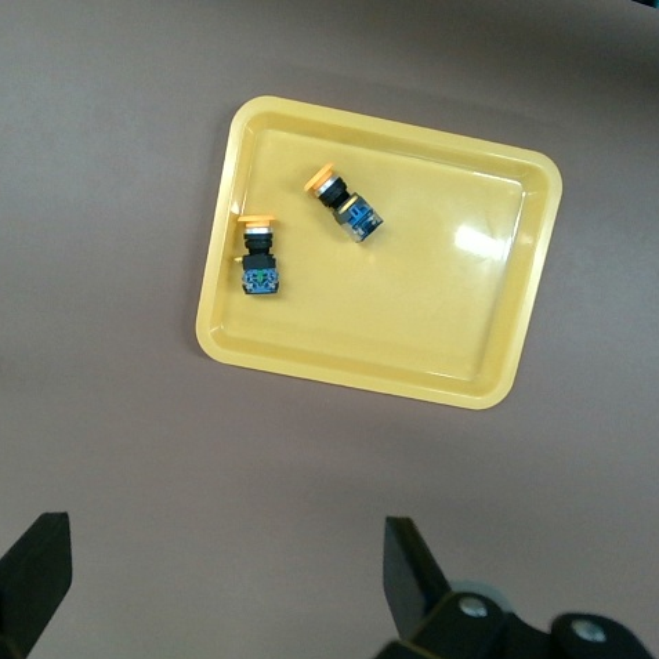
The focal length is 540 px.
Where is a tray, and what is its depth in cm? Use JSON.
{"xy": [485, 318], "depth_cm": 56.8}
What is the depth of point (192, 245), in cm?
55.6
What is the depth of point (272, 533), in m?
0.599
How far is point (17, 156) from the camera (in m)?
0.540
